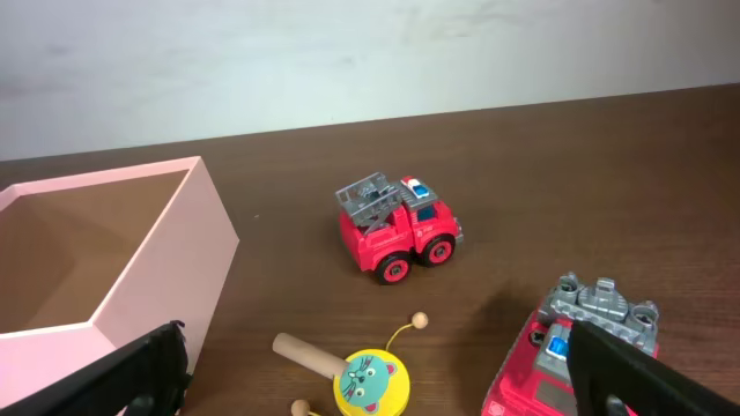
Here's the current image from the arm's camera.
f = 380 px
left or right from the jaws to the red vehicle at <399, 225>: right
the red vehicle at <399, 225> approach depth from the fingertips: 19.6 cm
